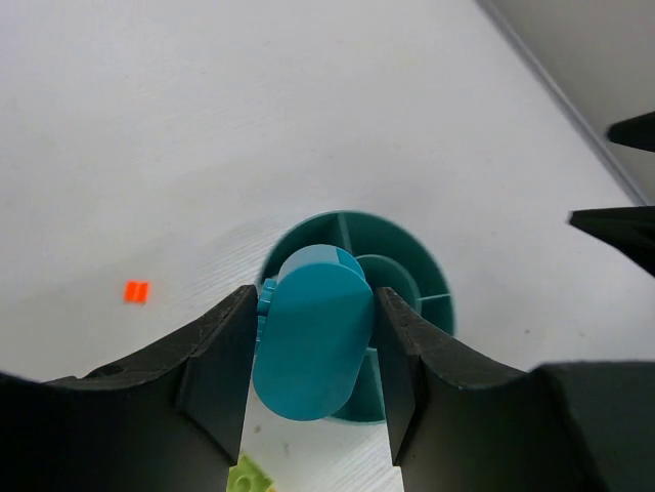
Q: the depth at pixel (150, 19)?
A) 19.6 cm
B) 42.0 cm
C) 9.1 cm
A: B) 42.0 cm
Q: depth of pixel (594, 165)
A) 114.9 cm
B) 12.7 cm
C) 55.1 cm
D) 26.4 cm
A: C) 55.1 cm
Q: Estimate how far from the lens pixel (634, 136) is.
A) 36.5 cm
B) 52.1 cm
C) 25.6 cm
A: C) 25.6 cm
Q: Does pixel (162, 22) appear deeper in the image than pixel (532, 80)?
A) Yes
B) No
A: B) No
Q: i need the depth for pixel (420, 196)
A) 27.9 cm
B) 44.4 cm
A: B) 44.4 cm
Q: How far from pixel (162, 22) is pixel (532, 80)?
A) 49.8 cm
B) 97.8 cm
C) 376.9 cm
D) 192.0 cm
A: A) 49.8 cm
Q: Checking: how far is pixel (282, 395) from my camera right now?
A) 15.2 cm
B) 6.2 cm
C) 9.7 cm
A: A) 15.2 cm
